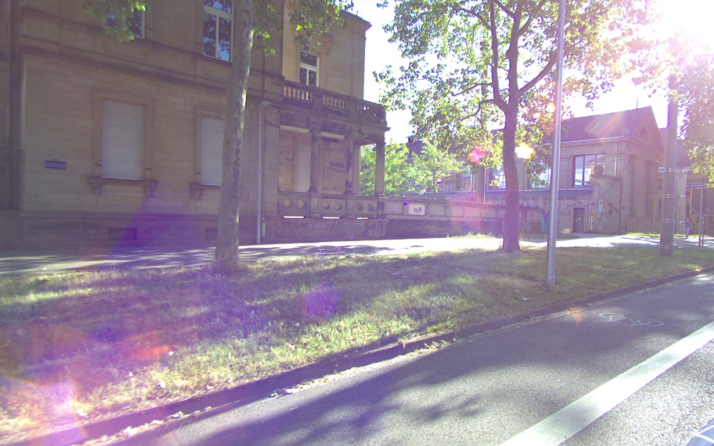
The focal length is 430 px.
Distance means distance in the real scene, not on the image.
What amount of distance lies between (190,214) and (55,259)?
4284 millimetres

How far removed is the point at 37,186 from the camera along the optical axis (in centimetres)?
1072

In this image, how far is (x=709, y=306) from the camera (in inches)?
294

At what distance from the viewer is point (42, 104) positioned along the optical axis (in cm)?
1072

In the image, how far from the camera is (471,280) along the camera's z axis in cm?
841

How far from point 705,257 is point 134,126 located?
18937 mm

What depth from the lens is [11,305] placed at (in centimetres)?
522

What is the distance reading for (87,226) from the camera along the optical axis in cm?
1140

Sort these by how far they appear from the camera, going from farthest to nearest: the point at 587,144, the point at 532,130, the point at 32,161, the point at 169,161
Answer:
the point at 587,144 > the point at 532,130 > the point at 169,161 > the point at 32,161

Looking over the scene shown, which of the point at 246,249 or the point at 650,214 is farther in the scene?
the point at 650,214

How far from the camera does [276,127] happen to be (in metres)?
14.8

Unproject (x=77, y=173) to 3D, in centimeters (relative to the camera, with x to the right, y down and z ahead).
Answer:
(-723, -123, 1122)

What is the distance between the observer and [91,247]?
11348 millimetres

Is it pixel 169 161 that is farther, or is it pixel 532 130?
pixel 532 130

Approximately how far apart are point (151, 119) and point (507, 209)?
1157cm

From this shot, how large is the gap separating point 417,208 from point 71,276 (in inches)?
586

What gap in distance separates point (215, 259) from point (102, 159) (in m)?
6.07

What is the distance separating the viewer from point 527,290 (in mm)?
7109

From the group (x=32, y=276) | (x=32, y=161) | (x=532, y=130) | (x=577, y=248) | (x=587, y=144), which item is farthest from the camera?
(x=587, y=144)

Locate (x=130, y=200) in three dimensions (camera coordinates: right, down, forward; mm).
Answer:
(-6279, -597, 12011)

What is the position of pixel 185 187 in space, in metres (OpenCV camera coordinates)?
(-5.14, -1.02, 12.91)

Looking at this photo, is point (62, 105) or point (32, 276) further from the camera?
point (62, 105)

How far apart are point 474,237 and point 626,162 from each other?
23.8 meters
